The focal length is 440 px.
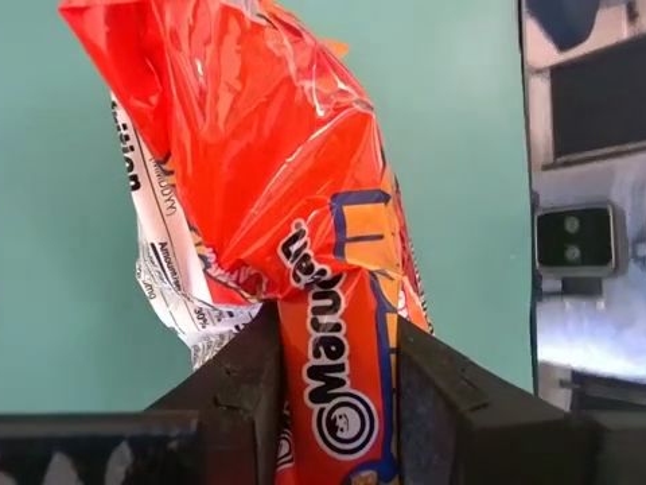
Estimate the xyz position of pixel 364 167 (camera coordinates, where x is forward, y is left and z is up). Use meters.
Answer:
(0.087, -0.008, 0.015)

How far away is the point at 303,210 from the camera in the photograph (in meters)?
0.083

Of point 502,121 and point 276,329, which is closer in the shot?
point 276,329

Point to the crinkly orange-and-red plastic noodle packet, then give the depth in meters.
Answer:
[298,256], 0.080 meters

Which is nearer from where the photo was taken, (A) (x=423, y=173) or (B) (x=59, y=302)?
(B) (x=59, y=302)

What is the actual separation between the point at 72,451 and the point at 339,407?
50 millimetres

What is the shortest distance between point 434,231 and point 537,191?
0.121 m

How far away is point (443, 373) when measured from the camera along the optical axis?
71 mm

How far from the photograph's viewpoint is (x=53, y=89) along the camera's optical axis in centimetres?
12.0

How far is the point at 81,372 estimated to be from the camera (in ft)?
0.388

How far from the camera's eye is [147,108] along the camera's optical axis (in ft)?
0.286

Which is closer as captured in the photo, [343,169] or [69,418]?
[69,418]

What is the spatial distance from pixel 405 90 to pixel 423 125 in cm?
2.0

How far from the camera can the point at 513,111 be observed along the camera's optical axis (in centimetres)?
29.9

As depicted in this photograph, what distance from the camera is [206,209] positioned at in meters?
0.084

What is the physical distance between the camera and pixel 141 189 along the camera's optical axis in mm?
94

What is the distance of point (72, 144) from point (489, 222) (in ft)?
0.732

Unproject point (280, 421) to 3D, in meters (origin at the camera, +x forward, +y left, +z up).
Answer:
(0.084, 0.008, -0.035)
